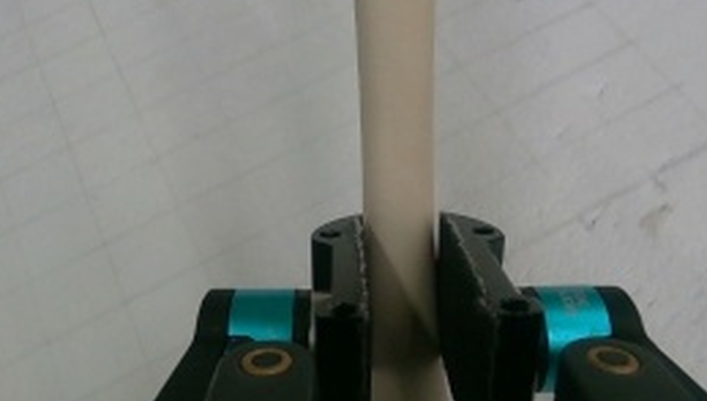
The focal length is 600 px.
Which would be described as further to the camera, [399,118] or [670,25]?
[670,25]

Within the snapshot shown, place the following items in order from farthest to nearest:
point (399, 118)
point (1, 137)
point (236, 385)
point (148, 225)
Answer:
point (1, 137), point (148, 225), point (399, 118), point (236, 385)

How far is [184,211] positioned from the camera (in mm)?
170

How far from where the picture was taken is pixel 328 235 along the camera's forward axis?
9.8cm

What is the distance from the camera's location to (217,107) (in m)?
0.186

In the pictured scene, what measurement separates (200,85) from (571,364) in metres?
0.154

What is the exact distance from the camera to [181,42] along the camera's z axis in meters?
0.200

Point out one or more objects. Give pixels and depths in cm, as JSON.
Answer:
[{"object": "spatula", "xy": [399, 151], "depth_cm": 9.8}]

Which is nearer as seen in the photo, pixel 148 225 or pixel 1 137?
pixel 148 225

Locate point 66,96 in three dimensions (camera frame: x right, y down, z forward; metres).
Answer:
(-0.094, -0.034, 0.195)

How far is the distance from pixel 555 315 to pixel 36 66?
0.192 meters

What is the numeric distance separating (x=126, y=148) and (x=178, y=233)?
3.6 centimetres

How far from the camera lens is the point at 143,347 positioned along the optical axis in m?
0.152

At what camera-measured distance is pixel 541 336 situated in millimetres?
76

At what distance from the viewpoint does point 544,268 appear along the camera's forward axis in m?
0.153

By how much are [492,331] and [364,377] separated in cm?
1.8

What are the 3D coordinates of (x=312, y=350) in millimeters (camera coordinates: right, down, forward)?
(-5, 20, 76)

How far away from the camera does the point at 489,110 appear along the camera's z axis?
0.177 meters
